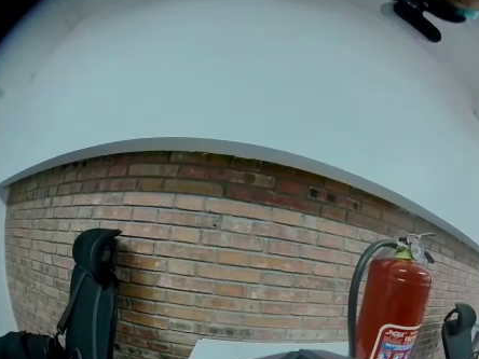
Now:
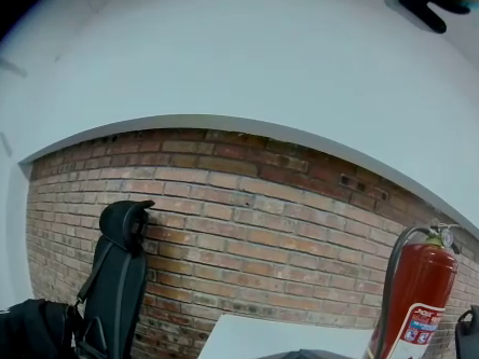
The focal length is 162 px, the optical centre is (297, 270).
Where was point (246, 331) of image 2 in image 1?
[224, 356]
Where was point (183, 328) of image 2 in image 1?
[163, 354]
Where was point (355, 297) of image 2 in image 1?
[334, 310]
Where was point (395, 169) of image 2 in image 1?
[363, 178]
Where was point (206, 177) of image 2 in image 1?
[172, 200]
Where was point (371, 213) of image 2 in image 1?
[343, 224]
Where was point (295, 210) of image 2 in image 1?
[264, 228]
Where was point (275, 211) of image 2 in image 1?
[244, 231]
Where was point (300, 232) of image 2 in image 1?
[271, 250]
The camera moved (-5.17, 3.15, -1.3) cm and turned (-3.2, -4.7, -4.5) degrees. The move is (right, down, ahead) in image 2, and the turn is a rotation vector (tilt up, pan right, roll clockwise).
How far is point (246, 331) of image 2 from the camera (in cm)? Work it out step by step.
In image 1: (224, 356)
Lens distortion: too large to triangulate
Estimated depth ≈ 55.4 cm
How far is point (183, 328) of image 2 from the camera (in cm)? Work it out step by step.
In image 1: (163, 354)
Lens distortion: too large to triangulate
Estimated depth ≈ 61.8 cm
